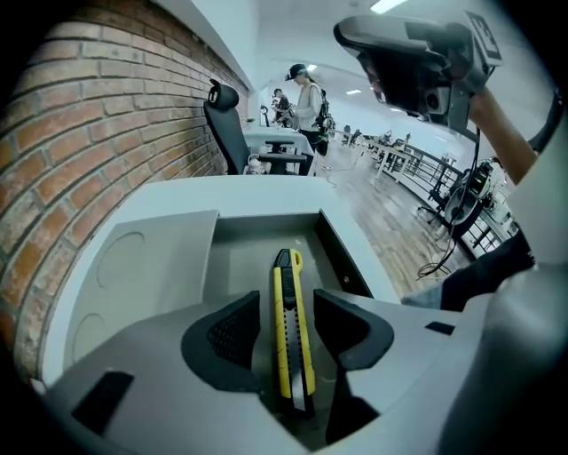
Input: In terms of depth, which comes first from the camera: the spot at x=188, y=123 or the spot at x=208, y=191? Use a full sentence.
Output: The nearer to the camera, of the spot at x=188, y=123 and the spot at x=208, y=191, is the spot at x=208, y=191.
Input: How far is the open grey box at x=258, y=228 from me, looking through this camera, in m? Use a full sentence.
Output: The distance between the camera and the open grey box at x=258, y=228 comes out to 0.178 metres.
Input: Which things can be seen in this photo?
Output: A utility knife, a grey box, a white table, black gripper jaws, a brick wall, an office chair, people, desks and a wooden floor are in view.
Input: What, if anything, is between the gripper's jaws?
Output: A yellow and black utility knife
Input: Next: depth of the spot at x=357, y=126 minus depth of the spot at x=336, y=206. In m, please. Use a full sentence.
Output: Along the optical axis, the spot at x=357, y=126 is offset behind the spot at x=336, y=206 by 3.930 metres.
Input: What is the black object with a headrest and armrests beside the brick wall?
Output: An office chair
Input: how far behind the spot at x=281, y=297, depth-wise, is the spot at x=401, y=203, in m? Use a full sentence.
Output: The depth of the spot at x=401, y=203 minus the depth of the spot at x=281, y=297 comes out to 2.000 metres.
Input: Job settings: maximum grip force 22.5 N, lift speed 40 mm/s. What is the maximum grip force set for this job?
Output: 22.5 N
